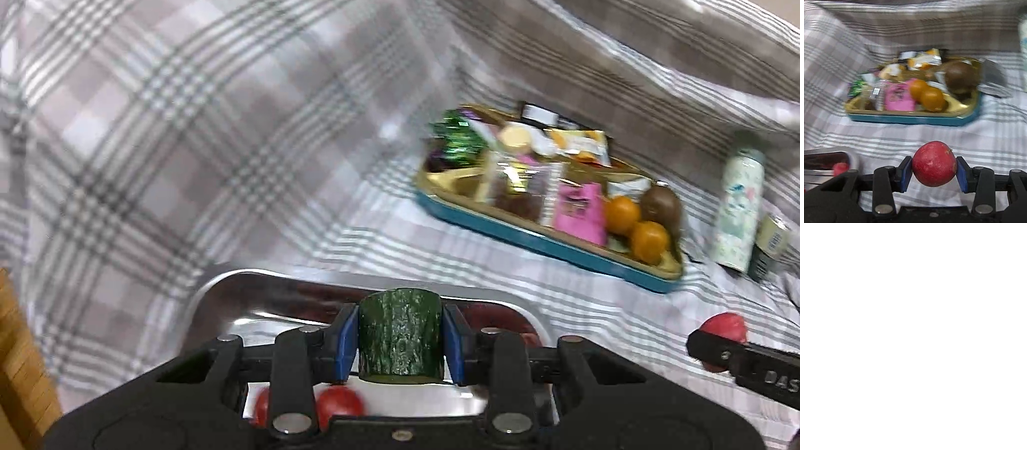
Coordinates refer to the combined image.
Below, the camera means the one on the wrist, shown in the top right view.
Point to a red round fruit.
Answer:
(934, 163)

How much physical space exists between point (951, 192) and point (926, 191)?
3.3 cm

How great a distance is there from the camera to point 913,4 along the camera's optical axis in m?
0.35

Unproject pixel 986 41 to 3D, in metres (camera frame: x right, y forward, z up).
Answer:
(0.169, 0.366, 0.174)

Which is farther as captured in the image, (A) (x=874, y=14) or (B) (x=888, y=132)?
(A) (x=874, y=14)

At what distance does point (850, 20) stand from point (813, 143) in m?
0.37

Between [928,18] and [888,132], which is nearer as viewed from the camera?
[888,132]

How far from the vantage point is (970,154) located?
227mm

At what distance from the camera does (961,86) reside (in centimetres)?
28.5

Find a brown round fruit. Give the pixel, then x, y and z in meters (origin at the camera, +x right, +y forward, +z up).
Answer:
(959,78), at (0.075, 0.281, 0.057)

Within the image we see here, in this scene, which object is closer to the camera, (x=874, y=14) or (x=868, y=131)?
(x=868, y=131)

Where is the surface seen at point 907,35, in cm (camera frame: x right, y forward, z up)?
(-2.4, 42.9, 20.5)

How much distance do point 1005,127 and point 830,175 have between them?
0.31m

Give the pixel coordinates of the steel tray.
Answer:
(816, 155)

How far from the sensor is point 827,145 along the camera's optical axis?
336 millimetres

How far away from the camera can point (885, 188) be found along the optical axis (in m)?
0.07

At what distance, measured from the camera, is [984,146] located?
0.757 ft

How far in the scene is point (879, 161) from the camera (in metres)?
0.26

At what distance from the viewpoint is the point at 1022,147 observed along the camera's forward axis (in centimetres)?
20.3

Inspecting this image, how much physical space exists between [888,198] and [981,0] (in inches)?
13.92
